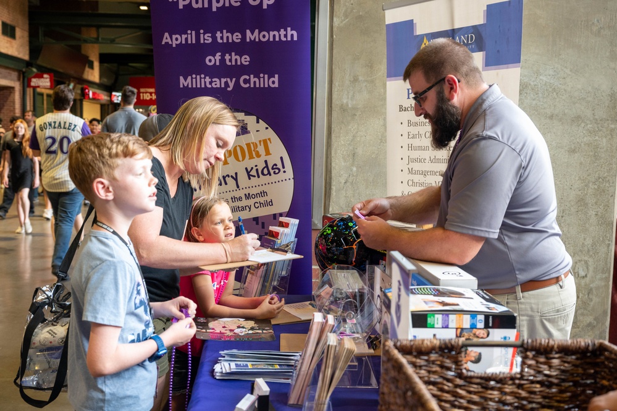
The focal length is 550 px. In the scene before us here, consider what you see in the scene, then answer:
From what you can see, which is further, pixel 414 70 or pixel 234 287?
pixel 234 287

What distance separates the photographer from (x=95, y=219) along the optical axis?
4.50ft

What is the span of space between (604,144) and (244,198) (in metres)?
2.13

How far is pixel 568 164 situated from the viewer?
3.33 metres

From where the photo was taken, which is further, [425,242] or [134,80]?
[134,80]

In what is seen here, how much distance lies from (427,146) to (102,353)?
246cm

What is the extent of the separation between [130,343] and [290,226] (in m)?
1.19

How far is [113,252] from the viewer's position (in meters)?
1.25

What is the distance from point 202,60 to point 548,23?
2077 mm

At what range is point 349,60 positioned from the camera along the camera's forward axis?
420 centimetres

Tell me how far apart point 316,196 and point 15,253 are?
4.27 meters

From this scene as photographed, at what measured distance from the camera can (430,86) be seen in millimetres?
1758

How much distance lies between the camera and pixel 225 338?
70.3 inches

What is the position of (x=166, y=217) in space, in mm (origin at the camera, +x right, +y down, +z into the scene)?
(-470, 39, 1822)

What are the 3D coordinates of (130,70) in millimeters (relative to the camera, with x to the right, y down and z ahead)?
(-8519, -6449, 26406)

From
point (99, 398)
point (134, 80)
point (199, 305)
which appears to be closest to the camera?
point (99, 398)

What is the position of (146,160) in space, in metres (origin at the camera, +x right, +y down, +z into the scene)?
(-0.39, -0.11, 1.34)

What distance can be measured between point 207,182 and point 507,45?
160cm

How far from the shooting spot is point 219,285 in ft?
7.25

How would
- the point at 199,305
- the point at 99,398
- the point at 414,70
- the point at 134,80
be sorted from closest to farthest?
the point at 99,398 < the point at 414,70 < the point at 199,305 < the point at 134,80

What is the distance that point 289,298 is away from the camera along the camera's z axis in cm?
240

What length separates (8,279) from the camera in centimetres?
557

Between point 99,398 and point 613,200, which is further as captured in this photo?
point 613,200
